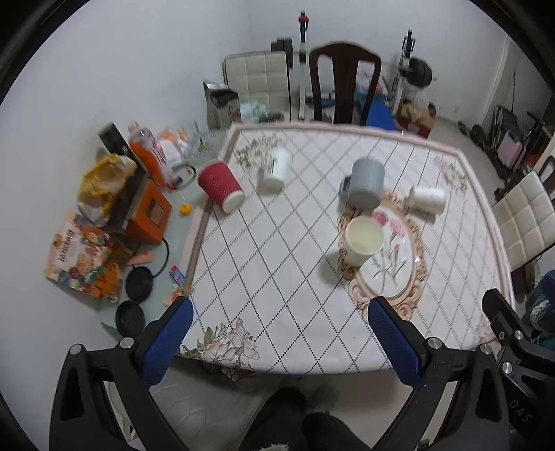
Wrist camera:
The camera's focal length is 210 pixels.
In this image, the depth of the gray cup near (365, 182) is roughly 16.3 inches.
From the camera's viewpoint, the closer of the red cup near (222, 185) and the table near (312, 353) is the table.
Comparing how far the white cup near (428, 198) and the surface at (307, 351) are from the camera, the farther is the white cup near (428, 198).
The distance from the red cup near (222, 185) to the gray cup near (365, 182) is 12.2 inches.
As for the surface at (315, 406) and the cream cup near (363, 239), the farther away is the surface at (315, 406).
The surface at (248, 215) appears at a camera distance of 19.0 inches.
